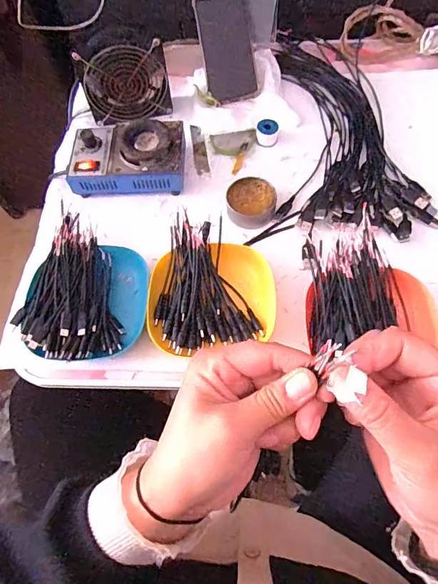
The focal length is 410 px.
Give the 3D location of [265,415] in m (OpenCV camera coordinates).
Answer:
(0.026, 0.070, 0.228)

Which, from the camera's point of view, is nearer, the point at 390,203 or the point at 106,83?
the point at 390,203

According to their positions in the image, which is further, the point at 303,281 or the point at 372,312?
the point at 303,281

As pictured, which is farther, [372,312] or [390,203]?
[390,203]

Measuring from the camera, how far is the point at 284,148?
581 mm

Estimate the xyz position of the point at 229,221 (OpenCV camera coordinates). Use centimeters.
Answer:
(1.3, -9.0, 51.9)

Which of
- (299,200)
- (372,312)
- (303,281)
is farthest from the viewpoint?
(299,200)

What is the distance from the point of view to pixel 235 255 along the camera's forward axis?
1.555 ft

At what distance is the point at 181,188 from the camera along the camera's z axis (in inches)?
21.41

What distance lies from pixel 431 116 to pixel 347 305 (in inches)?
14.17

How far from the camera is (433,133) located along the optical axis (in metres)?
0.571

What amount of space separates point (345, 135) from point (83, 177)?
0.363 meters

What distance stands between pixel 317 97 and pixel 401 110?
126mm

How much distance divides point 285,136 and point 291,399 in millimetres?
462

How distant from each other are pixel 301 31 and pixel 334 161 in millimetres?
296

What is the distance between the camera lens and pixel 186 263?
462 mm

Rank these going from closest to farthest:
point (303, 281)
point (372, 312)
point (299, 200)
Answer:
point (372, 312) → point (303, 281) → point (299, 200)

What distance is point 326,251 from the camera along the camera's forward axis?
45.1 cm

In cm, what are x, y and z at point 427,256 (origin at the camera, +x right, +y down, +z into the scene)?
(25.1, -4.2, 48.7)

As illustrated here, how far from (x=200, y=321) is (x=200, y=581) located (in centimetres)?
23.6

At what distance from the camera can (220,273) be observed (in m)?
0.475

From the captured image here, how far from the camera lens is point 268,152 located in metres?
0.579

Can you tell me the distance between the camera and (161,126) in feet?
1.737
